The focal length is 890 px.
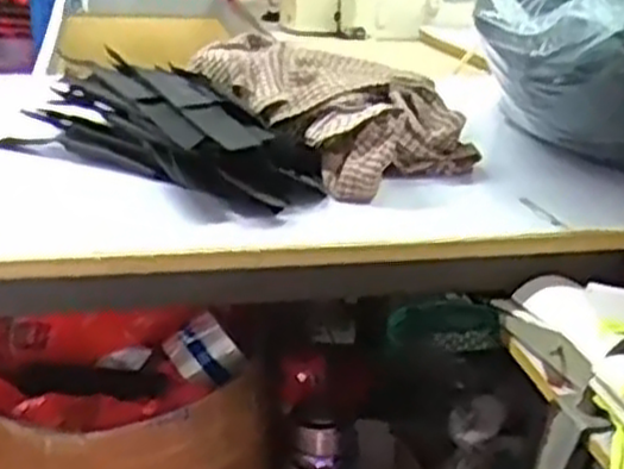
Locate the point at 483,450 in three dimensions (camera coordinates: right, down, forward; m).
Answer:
(0.202, 0.255, 1.054)

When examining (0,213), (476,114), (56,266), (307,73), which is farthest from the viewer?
(476,114)

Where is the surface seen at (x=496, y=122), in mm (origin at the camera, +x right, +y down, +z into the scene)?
(219, -134, 1064)

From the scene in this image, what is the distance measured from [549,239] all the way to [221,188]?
276mm

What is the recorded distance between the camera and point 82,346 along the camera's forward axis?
88.8cm

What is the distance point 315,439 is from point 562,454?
303mm

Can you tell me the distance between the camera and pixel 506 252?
0.746 m

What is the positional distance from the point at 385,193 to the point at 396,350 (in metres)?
0.687

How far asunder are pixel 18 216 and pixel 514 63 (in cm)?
47.3

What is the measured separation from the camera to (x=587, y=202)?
3.323 feet

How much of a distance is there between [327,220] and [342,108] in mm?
168

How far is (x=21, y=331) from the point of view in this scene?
2.946ft

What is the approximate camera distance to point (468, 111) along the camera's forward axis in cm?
116.6

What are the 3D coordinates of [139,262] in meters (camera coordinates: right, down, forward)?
(-0.130, 0.021, 0.669)

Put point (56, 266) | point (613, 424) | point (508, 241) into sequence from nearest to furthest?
point (613, 424) < point (56, 266) < point (508, 241)

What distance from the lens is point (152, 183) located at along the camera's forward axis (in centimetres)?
77.7

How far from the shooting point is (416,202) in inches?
32.41

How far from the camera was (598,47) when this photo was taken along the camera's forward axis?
739mm

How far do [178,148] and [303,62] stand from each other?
8.79 inches

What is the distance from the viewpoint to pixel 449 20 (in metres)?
1.557

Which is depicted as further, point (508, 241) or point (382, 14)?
point (382, 14)

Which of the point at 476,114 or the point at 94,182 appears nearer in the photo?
the point at 94,182

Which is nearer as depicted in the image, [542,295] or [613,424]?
[613,424]
